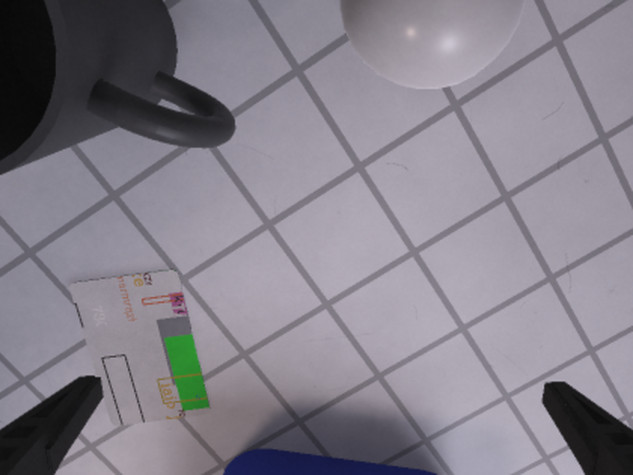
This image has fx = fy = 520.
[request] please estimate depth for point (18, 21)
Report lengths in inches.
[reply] 8.5 in.
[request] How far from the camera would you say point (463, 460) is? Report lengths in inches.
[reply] 11.9 in.
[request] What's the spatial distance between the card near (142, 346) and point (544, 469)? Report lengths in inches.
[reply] 9.5 in.
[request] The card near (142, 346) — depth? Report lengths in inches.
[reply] 10.7 in.
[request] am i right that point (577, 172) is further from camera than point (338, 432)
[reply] No.
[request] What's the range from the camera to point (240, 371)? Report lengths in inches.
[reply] 11.0 in.
